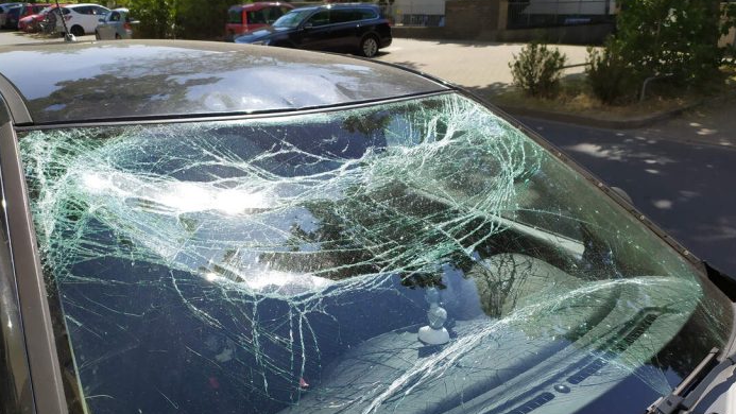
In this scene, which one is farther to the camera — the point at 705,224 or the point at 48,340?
the point at 705,224

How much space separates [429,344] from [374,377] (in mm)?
177

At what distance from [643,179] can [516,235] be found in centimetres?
450

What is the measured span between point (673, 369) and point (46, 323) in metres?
1.45

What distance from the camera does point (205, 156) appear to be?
1.66m

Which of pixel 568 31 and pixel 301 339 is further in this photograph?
pixel 568 31

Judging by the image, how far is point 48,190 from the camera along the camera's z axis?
1439mm

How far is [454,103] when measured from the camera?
2261 millimetres

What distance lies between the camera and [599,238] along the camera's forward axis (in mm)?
1945

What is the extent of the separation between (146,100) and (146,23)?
18701 millimetres

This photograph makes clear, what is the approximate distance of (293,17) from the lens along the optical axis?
15.5 metres

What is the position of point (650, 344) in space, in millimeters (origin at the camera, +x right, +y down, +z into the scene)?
(744, 362, 1542)

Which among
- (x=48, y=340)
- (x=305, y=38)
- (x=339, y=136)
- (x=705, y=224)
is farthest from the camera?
(x=305, y=38)

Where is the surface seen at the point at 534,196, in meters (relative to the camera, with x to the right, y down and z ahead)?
(0.59, -0.04, 2.06)

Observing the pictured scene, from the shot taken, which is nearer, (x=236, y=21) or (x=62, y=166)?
(x=62, y=166)

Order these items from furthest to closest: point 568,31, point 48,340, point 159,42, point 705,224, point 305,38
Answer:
point 568,31 > point 305,38 > point 705,224 > point 159,42 > point 48,340

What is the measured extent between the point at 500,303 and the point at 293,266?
1.94 feet

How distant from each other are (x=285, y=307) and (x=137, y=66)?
120 cm

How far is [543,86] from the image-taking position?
9.43 m

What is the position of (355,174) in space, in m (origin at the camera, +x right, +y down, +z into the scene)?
(-0.04, -0.10, 1.84)

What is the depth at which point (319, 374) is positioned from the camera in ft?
4.39

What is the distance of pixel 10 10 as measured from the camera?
3228cm

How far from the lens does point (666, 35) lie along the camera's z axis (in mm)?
8927
